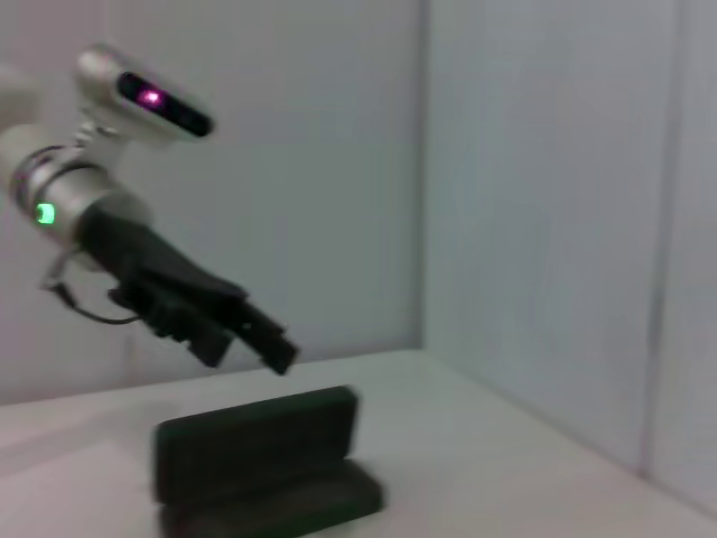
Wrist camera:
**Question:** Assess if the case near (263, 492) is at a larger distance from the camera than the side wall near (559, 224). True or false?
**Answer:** false

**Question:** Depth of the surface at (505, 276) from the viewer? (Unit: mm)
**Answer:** 715

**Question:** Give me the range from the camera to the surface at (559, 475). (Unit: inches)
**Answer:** 22.4

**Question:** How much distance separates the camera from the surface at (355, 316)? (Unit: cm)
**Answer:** 88.6

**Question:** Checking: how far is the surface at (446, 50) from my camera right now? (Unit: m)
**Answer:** 0.804

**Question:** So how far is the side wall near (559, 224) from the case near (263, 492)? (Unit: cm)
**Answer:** 35.0

